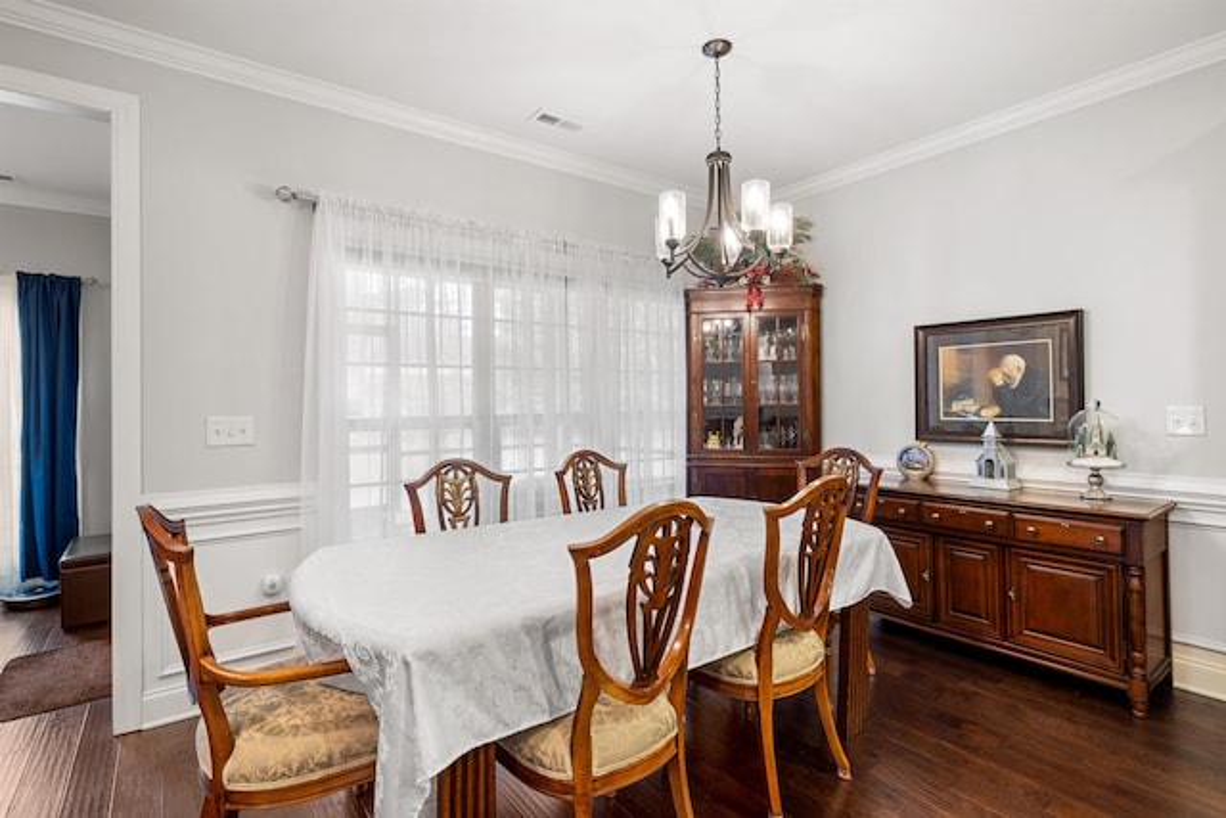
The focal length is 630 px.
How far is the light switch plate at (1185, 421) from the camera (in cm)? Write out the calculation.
Endpoints: (1165, 421), (1205, 421)
Real span ≈ 17.8 cm
Apparent span = 1205 - 1165 = 40 px
Depth = focal length · real span / apparent span = 630 · 17.8 / 40 = 280.4 cm
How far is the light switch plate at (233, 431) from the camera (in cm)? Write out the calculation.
Endpoints: (205, 431), (254, 431)
Real span ≈ 22.2 cm
Apparent span = 254 - 205 = 49 px
Depth = focal length · real span / apparent span = 630 · 22.2 / 49 = 285.4 cm
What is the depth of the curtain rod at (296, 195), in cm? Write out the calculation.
Endpoints: (274, 191), (319, 200)
Real span ≈ 21.7 cm
Apparent span = √((319 - 274)² + (200 - 191)²) = 46 px
Depth = focal length · real span / apparent span = 630 · 21.7 / 46 = 297.2 cm
